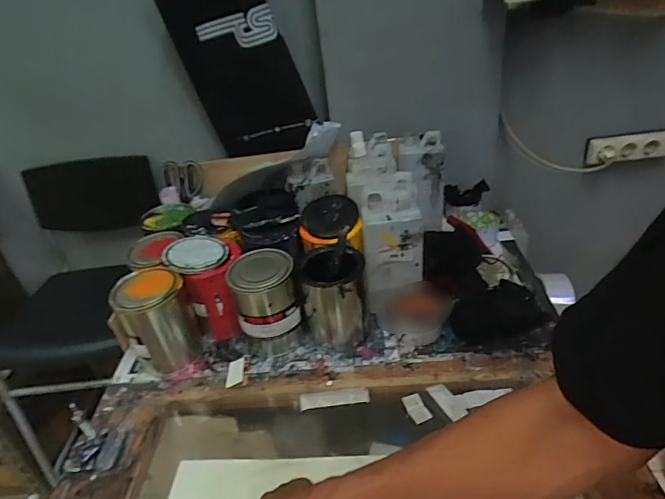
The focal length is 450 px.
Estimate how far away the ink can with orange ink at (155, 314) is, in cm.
75.2
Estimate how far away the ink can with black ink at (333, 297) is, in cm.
75.7
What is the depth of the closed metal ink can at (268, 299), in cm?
73.9
